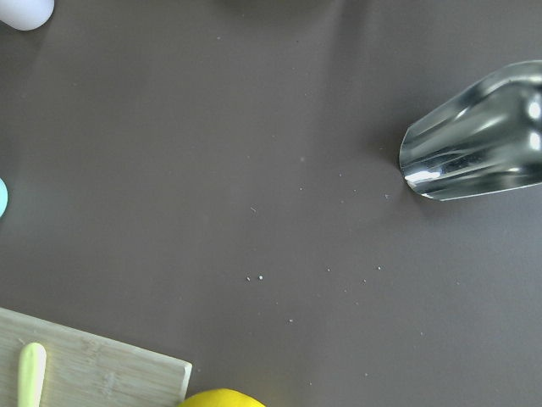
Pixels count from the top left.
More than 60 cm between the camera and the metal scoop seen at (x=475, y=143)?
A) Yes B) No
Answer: B) No
